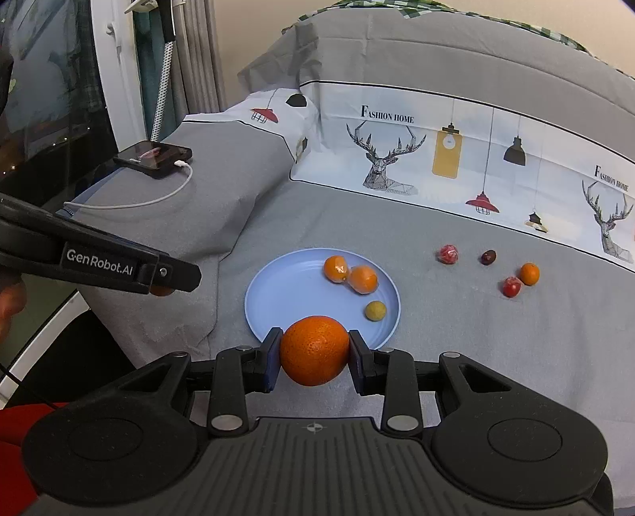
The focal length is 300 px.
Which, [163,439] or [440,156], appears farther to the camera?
[440,156]

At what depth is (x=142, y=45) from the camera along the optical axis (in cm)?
68.6

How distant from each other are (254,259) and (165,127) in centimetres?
66.4

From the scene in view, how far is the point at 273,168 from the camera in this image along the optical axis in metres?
0.550

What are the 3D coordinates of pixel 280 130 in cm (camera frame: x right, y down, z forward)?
(-7.9, -27.4, 59.8)

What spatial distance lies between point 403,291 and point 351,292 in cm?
7.7

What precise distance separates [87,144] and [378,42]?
67.77 inches

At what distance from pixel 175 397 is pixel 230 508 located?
0.136 ft

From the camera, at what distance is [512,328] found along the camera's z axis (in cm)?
35.0

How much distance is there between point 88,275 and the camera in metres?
0.090

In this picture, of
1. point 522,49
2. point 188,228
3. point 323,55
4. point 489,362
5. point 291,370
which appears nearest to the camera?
point 291,370

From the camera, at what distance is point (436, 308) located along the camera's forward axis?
0.392m

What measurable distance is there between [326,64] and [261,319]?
0.625m

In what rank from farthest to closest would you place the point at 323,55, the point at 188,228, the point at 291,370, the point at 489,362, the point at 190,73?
the point at 190,73
the point at 323,55
the point at 188,228
the point at 489,362
the point at 291,370

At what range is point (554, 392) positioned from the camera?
26.2 cm

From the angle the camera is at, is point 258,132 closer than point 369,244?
No

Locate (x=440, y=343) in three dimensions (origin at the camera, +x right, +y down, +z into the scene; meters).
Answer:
(0.156, 0.107, 0.347)

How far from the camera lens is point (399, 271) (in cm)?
45.2

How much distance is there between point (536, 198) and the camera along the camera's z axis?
1.827 ft

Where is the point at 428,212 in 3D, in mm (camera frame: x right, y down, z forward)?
(226, -94, 574)

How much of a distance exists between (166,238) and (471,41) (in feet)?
2.425

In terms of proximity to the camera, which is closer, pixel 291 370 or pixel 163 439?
pixel 163 439

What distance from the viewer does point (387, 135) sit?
0.669m
